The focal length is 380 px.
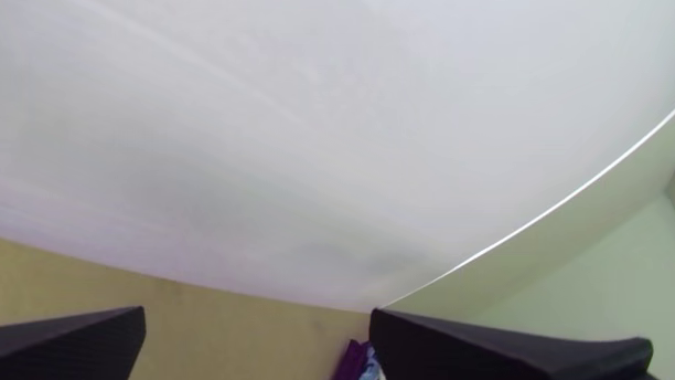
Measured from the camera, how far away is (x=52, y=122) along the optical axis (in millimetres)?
343

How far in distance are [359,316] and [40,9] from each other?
30.94 inches

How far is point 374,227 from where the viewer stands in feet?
2.532

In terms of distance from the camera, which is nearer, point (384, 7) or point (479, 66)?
point (384, 7)

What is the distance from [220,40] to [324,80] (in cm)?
14.0

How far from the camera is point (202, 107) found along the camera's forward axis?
1.376 ft

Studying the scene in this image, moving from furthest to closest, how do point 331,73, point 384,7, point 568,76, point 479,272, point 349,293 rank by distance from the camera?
point 479,272, point 349,293, point 568,76, point 331,73, point 384,7

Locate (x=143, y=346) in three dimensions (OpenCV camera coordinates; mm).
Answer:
(-222, 184, 377)

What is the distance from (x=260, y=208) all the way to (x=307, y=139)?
15.3 centimetres

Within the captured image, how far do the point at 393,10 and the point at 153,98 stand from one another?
29.0cm

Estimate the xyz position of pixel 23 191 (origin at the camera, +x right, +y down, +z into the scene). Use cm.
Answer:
(-42.5, -0.7, 39.2)

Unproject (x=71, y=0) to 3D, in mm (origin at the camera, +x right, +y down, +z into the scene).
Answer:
(-234, -187, 258)

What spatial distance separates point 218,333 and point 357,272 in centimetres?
49.1

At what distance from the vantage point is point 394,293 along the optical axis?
113.6cm

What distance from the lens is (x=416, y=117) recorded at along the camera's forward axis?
0.559 m

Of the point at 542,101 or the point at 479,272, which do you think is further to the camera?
the point at 479,272

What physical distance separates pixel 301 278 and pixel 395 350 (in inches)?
30.60

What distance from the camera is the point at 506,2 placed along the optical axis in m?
0.434

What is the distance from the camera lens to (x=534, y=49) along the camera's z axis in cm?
51.6

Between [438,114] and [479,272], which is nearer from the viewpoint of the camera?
[438,114]

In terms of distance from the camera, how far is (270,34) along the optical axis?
1.241 ft

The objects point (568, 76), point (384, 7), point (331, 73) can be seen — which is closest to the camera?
point (384, 7)

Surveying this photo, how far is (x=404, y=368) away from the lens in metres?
0.089
